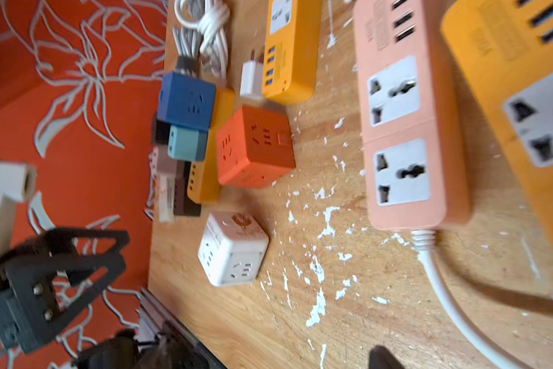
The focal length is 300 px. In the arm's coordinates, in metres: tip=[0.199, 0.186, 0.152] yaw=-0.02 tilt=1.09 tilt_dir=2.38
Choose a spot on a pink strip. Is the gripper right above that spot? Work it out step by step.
Pink strip: at (409, 116)
Spot straight below the gripper: (466, 314)
Error right in the picture ≈ -0.006 m
Error up in the picture ≈ 0.108 m
Picture right, in the arm's axes = (cos(yaw), sin(yaw)) = (cos(-0.02), sin(-0.02)) = (1.000, -0.020)
Picture up, in the arm's axes = (-sin(yaw), cos(yaw)) = (0.020, 1.000)
Move = error right × picture right + error up × picture up = -0.006 × (1.000, -0.020) + 0.108 × (0.020, 1.000) = (-0.004, 0.108) m
Target = tip + move = (0.199, 0.186) + (-0.004, 0.108) = (0.195, 0.294) m
Length of the move = √((-0.004)² + 0.108²) = 0.108 m
Lined up (within 0.02 m)? 0.108 ≥ 0.02, so no
